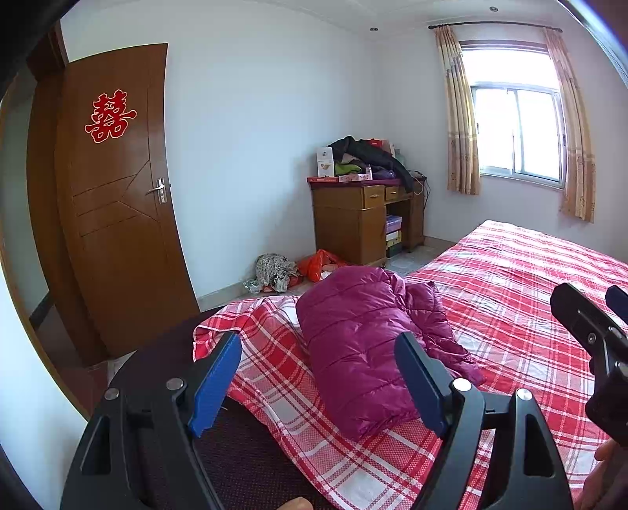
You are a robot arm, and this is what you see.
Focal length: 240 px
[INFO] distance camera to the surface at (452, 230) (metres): 2.22
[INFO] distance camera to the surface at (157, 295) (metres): 1.16
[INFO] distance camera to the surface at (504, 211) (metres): 1.72
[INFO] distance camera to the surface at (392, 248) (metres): 2.23
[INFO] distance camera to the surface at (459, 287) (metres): 0.54
